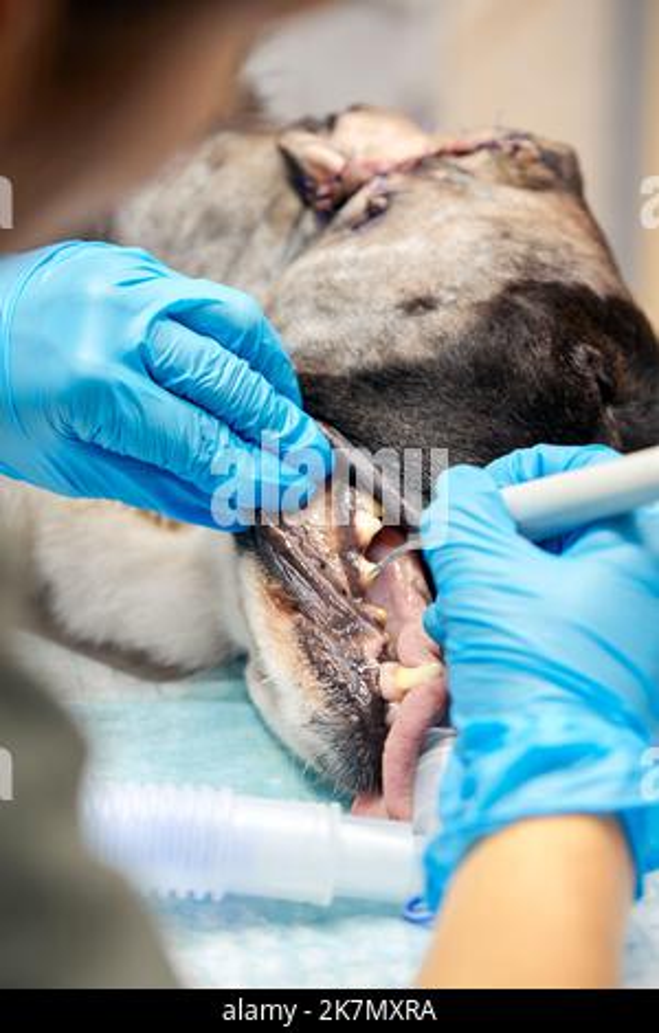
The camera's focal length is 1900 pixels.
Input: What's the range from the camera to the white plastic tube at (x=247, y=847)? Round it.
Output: roughly 56 cm
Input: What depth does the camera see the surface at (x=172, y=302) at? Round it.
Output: roughly 60 cm
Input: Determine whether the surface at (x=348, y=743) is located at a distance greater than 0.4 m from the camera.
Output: yes
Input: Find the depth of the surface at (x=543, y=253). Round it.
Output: roughly 70 cm
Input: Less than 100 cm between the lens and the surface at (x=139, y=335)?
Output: yes
